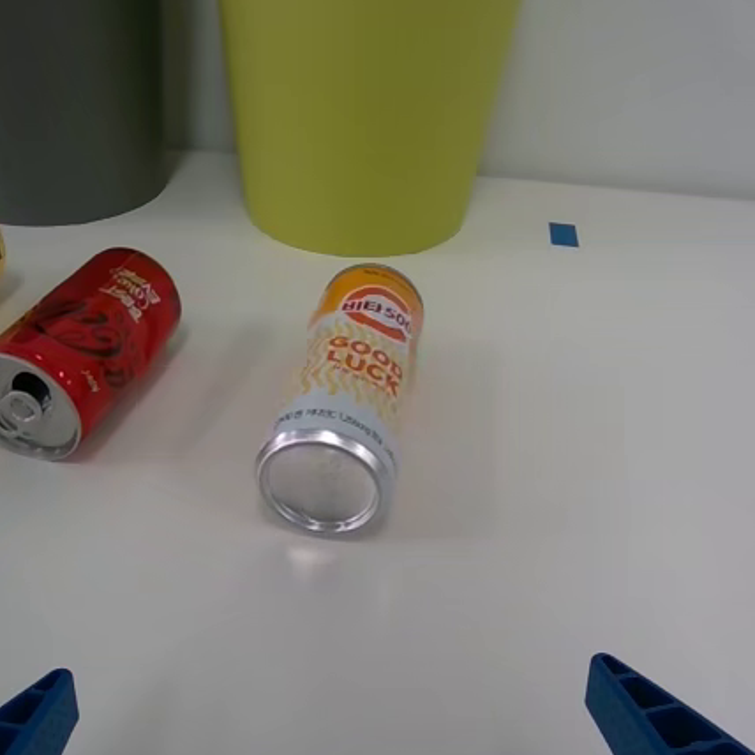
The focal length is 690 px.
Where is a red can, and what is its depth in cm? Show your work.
Location: (73, 355)
Edge pixels: (33, 307), (123, 397)
Apparent size = sqrt((123 - 33)^2 + (397 - 307)^2) = 127 px
Real size: about 5.2 cm
Depth = focal length * real size / apparent size = 690 * 5.2 / 127 = 28.3 cm
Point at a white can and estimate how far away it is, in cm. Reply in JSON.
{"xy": [341, 418], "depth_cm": 24.4}
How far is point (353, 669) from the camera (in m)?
0.23
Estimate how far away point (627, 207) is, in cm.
53.3
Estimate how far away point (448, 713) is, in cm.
22.1
